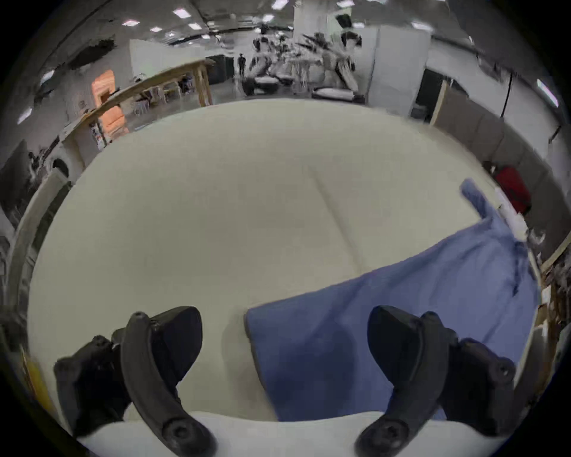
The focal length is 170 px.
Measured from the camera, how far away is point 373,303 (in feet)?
0.399

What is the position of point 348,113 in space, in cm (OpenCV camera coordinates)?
(22.5, -41.4, 48.6)

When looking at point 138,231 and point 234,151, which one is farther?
point 234,151

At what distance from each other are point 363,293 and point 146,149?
0.553 m

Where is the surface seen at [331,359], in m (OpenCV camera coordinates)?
(0.033, 0.095, 0.096)

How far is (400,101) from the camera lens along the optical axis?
1.691m

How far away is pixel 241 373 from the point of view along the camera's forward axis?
90mm

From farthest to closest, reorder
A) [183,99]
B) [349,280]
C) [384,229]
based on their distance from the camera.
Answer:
[183,99], [384,229], [349,280]

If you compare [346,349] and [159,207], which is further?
[159,207]

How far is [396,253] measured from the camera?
0.151m

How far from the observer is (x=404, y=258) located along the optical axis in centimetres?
14.8

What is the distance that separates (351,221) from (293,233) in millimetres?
66

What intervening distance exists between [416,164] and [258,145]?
1.102 ft

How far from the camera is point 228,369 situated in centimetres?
9.1

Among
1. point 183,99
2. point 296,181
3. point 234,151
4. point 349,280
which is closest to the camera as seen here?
point 349,280

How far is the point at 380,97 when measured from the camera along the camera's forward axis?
199.1 centimetres

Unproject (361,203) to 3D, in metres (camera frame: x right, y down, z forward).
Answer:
(0.094, -0.031, 0.195)

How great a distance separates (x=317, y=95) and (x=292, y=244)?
238.8 cm

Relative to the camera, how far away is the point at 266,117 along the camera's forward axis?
1.304ft

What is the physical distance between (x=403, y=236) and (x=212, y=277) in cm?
20.6

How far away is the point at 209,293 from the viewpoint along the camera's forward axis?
0.417ft

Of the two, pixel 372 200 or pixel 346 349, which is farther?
pixel 372 200

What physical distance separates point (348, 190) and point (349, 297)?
139mm
